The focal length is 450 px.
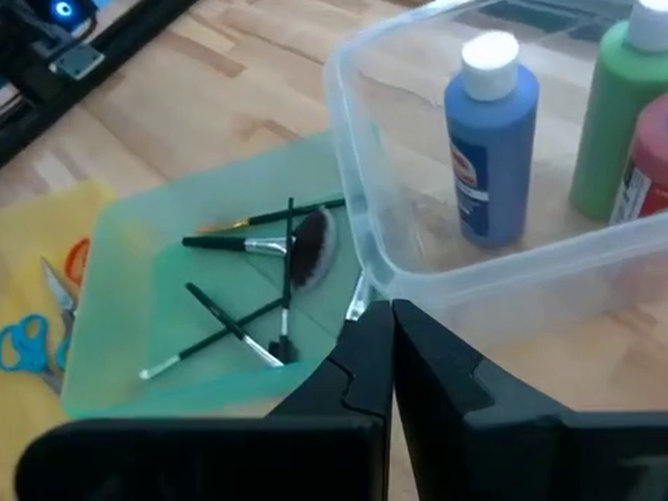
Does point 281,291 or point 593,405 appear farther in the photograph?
point 281,291

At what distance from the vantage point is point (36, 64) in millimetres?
597

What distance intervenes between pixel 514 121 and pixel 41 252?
49.4 cm

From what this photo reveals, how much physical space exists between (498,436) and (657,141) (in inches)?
8.19

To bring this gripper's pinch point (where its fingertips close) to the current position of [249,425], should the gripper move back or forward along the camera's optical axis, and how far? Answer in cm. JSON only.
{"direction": "back", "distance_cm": 7.2}

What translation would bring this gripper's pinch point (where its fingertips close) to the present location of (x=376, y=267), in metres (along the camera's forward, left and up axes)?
(0.090, -0.003, 0.010)

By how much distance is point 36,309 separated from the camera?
0.464m

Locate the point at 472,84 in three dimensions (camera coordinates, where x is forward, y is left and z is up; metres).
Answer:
(0.229, -0.071, 0.086)

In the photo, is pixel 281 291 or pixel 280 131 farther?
pixel 280 131

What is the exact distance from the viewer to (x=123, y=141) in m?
0.567

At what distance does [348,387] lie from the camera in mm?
66

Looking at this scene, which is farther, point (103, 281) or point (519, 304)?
point (103, 281)

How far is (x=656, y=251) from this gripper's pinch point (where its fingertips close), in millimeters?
133

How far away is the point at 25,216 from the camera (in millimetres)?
483

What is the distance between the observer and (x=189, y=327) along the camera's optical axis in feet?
1.300

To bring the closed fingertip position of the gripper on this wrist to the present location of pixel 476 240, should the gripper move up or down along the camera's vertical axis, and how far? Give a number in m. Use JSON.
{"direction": "up", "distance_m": 0.026}

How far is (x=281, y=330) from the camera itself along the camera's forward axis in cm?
36.1

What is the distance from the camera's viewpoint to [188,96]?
56.8cm

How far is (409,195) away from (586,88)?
0.608 ft

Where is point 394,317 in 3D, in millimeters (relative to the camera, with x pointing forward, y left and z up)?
(95, -13, -14)

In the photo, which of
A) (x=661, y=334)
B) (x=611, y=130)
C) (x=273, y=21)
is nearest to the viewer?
(x=611, y=130)

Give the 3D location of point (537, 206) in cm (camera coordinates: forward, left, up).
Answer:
(35.0, -16.1, 3.5)

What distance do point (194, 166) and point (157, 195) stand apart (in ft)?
0.342

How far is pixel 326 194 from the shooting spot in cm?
41.4

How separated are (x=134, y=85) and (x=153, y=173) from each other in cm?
18.3

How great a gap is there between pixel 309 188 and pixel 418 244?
0.371ft

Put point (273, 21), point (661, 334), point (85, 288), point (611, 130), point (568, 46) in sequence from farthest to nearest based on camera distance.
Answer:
point (273, 21) → point (568, 46) → point (85, 288) → point (661, 334) → point (611, 130)
